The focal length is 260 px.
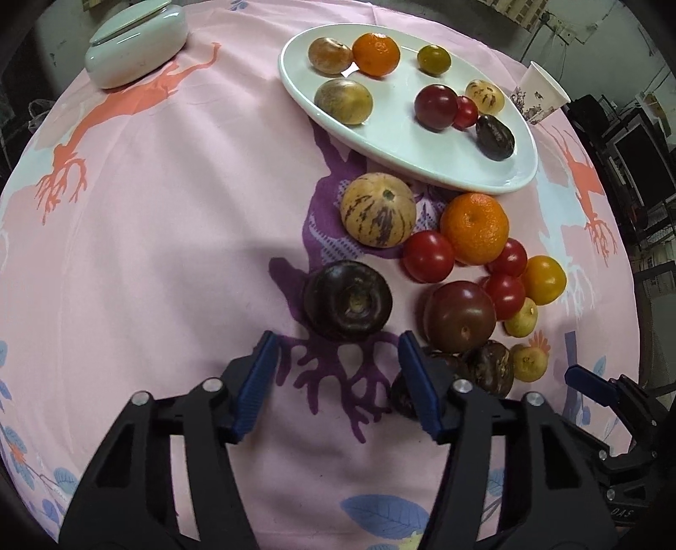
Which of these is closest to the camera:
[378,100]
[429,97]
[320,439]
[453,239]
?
[320,439]

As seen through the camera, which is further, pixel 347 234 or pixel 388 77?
pixel 388 77

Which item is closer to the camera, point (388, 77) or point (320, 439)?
point (320, 439)

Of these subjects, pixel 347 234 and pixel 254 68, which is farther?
pixel 254 68

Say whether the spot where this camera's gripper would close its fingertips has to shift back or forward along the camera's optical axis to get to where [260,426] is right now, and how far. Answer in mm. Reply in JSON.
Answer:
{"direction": "back", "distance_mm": 18}

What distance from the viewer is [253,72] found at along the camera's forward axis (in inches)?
7.00

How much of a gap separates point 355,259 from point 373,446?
107 mm

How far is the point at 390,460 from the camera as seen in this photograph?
117mm

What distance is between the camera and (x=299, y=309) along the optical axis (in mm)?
133

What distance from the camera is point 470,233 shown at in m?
0.134

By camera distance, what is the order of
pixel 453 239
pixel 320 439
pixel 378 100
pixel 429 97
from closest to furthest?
pixel 320 439 < pixel 453 239 < pixel 429 97 < pixel 378 100

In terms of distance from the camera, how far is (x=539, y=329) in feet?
0.525

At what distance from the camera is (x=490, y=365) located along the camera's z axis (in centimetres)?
12.2

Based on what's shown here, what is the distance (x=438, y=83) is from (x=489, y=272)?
0.734 ft

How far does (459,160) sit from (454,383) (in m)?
0.178

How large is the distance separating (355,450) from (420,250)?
0.377ft

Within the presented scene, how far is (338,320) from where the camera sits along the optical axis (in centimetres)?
11.8

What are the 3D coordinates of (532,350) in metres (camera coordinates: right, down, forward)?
(0.132, 0.055, 0.133)

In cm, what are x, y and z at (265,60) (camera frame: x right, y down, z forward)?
(-7.1, -20.4, 18.6)

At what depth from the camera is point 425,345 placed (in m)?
0.139

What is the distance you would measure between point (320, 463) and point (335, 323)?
80 millimetres

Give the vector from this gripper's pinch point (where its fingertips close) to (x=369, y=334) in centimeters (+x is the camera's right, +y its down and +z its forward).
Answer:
(1.6, -0.3, -0.8)

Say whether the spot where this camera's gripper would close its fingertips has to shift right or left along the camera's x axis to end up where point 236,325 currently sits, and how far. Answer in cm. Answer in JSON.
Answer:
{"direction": "left", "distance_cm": 5.2}

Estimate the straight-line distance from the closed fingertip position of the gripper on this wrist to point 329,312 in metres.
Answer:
0.020

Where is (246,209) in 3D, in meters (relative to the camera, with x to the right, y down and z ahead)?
(-0.054, -0.035, 0.143)

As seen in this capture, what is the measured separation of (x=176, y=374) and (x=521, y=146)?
33.3 centimetres

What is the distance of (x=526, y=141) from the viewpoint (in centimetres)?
18.8
